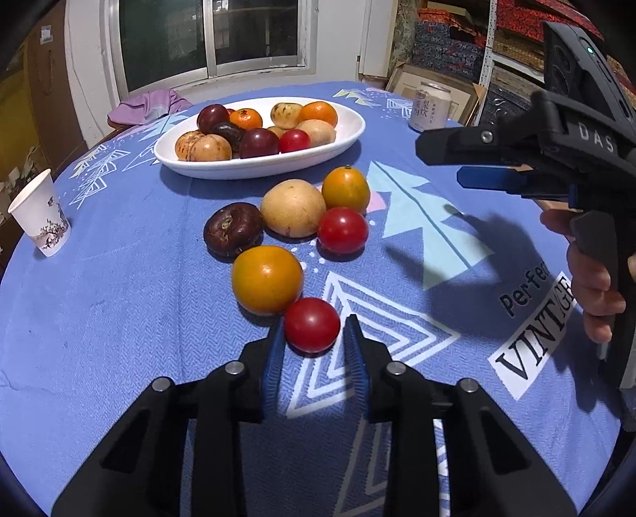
Comparing how far the white oval plate and the red fruit at x=312, y=323 are from the camera, the nearer is the red fruit.
The red fruit at x=312, y=323 is approximately 2.7 cm in width.
